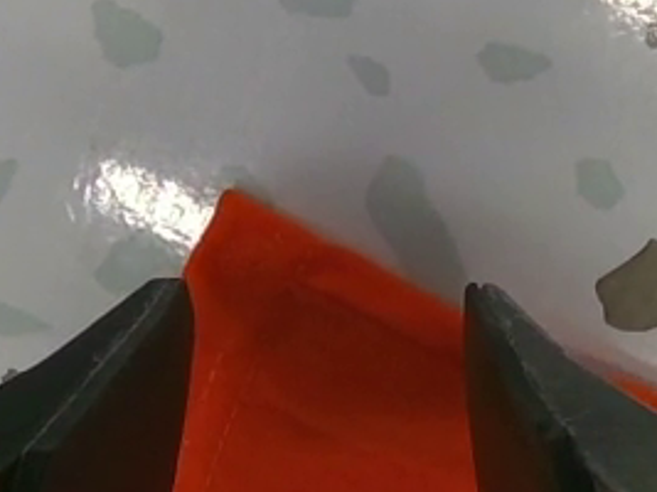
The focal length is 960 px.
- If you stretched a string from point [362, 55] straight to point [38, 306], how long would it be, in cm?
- Between point [362, 55] and point [38, 306], the distance is 7.6 cm.
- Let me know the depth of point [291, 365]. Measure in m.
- Point [291, 365] is at a depth of 0.173 m.
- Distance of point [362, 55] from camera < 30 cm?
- yep
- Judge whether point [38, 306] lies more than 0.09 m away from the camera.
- yep
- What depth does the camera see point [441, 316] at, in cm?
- In camera coordinates, point [441, 316] has a depth of 16.5 cm.
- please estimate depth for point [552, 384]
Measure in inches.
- The distance between the lens and point [552, 384] is 4.0 in.
